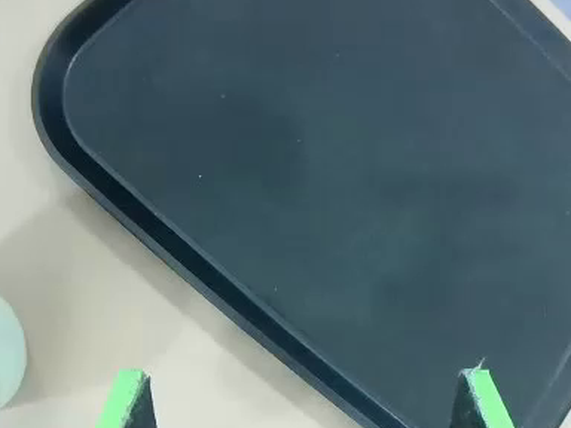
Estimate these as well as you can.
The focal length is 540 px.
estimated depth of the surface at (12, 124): 25 cm
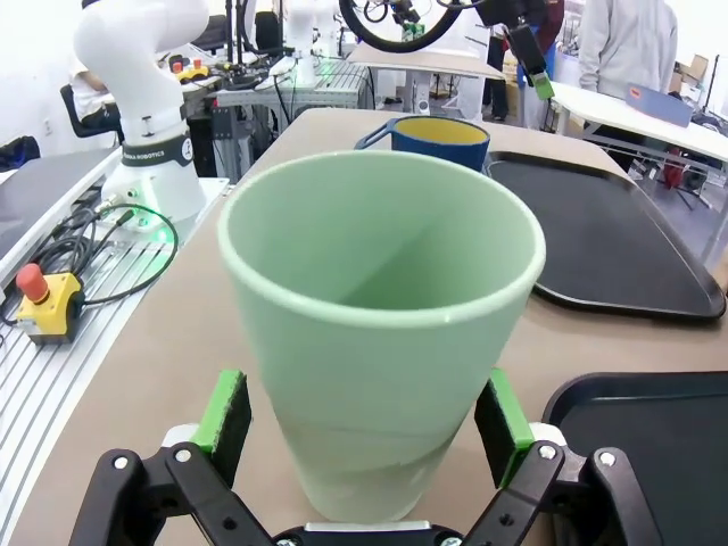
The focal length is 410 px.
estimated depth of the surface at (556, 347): 29 cm
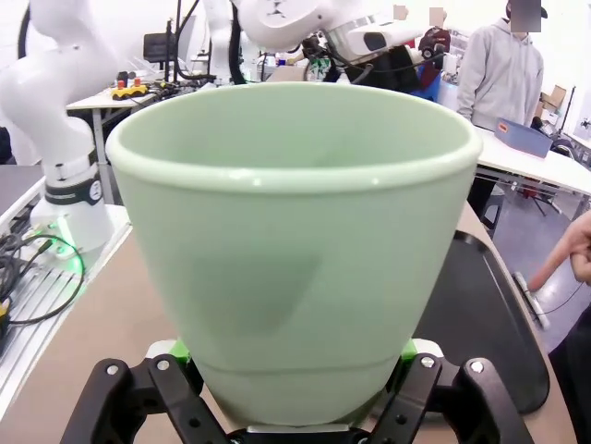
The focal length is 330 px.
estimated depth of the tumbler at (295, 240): 5 cm
